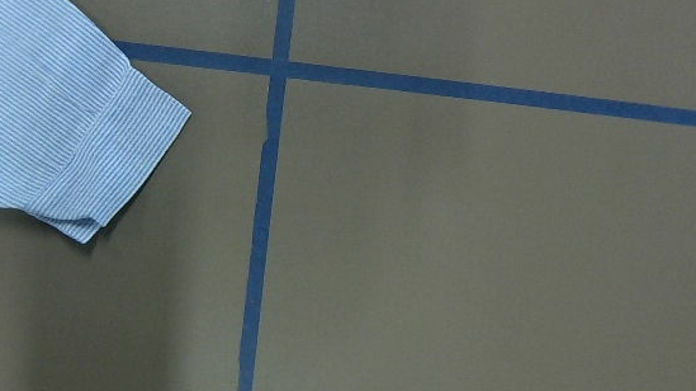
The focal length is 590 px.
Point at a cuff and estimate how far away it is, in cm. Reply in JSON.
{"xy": [129, 136], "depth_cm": 34.8}
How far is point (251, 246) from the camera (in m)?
0.356
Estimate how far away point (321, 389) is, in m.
0.360
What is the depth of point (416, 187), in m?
0.360
